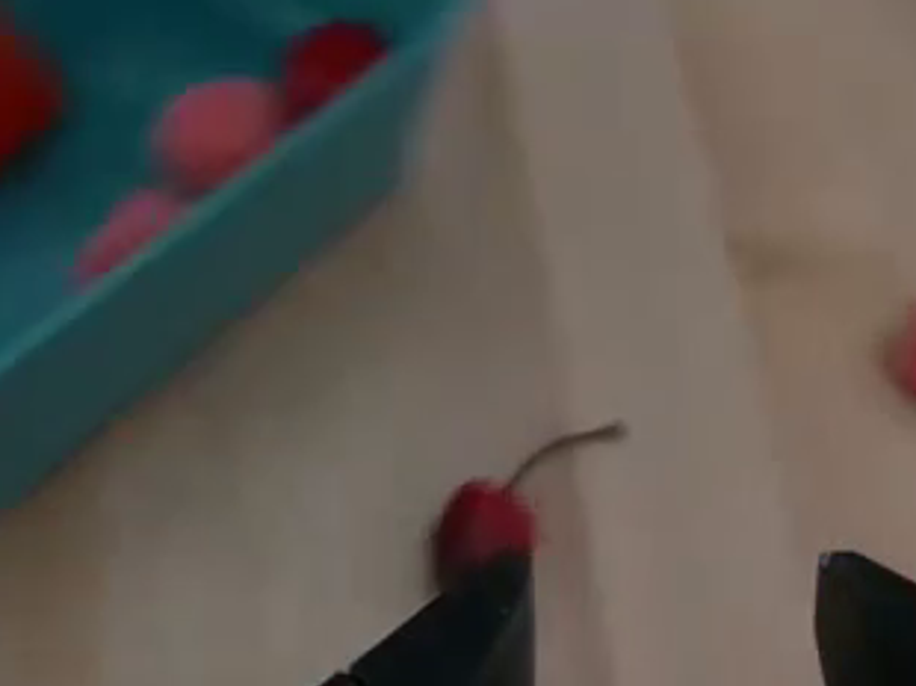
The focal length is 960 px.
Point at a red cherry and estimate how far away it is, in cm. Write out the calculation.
Position in the image: (335, 51)
Opposite edges: (285, 90), (368, 28)
Size in the image = √((368 − 285)² + (90 − 28)²) = 104 px
Real size ≈ 2.2 cm
Depth = focal length × real size ÷ size in the image = 960 × 2.2 ÷ 104 = 20.3 cm
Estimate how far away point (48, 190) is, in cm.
19.3
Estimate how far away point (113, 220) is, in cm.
19.3
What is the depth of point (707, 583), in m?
0.203
